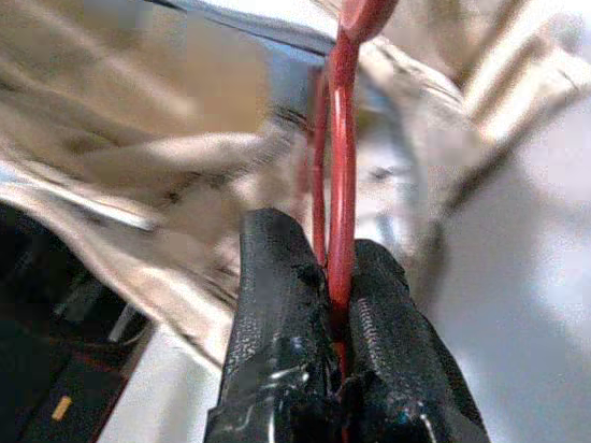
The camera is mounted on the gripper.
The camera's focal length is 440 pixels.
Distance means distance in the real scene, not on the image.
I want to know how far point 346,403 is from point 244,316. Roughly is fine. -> 19 millimeters.
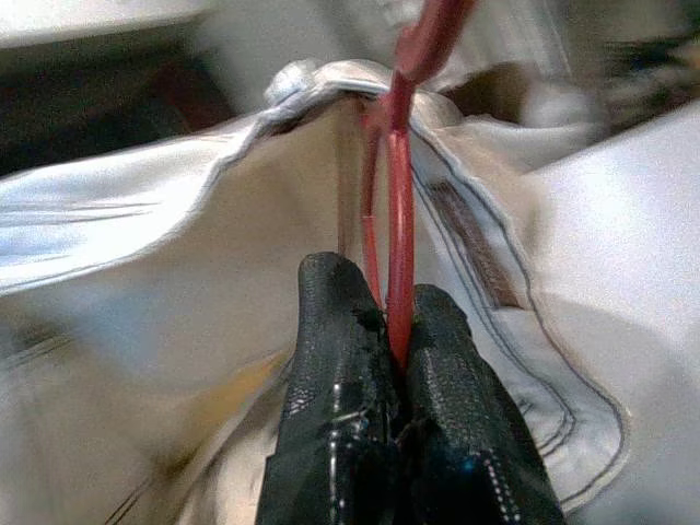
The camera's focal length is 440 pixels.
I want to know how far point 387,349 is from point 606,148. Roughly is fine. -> 624 millimeters.
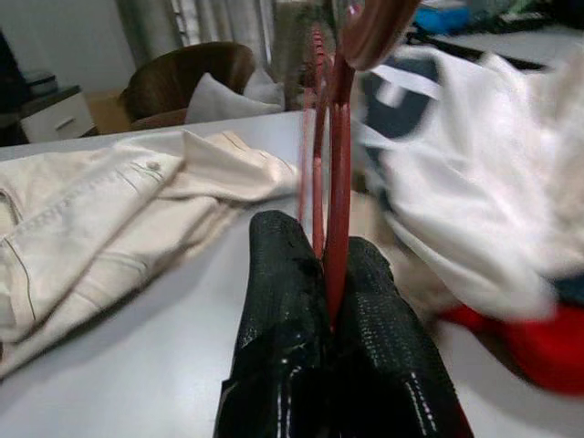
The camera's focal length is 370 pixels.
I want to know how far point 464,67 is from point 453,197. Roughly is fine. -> 134 millimeters.
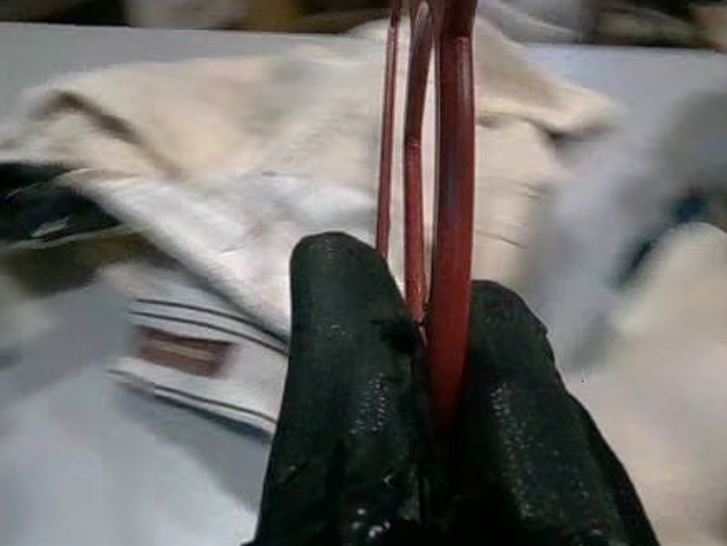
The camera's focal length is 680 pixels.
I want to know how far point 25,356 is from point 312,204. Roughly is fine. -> 142 millimeters.
